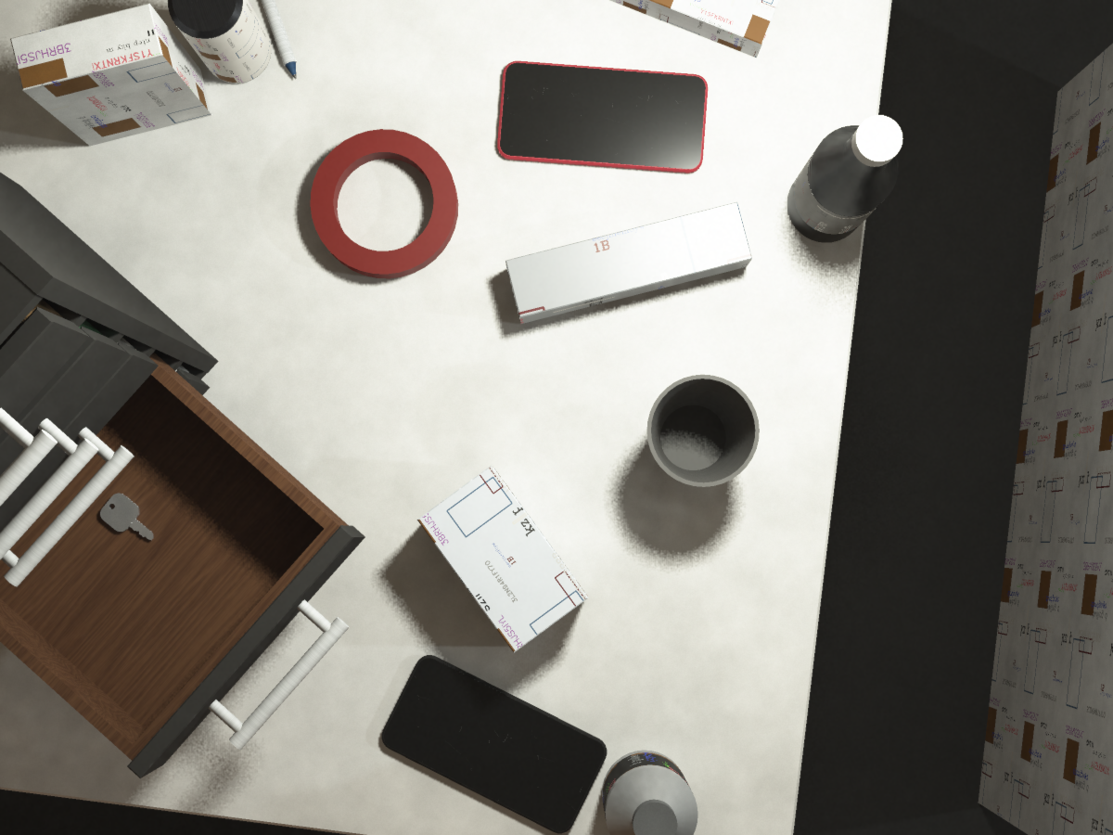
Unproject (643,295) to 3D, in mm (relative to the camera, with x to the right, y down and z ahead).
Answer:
(67, -94, 1379)

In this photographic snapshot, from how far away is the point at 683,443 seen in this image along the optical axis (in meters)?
1.367

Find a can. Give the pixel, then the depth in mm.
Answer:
(224, 36), 1266 mm

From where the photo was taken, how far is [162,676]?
125.8 cm

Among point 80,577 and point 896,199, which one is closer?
point 80,577

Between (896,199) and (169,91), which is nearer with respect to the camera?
(169,91)

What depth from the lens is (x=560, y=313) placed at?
4.500 ft

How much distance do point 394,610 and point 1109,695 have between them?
2.444 feet

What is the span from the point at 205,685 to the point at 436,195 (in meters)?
0.411

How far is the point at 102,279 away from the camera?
1179 millimetres

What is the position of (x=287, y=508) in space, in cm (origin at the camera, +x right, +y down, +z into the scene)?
(-19.0, 6.4, 126.5)

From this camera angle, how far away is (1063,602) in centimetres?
190.1

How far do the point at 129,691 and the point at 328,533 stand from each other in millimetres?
192

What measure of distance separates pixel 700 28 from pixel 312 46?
0.986 feet

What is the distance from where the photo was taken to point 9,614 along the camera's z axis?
1244 millimetres

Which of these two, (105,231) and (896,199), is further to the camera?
(896,199)

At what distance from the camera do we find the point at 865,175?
119.6 cm

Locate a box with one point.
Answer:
[629, 263]

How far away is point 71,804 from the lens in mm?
2151
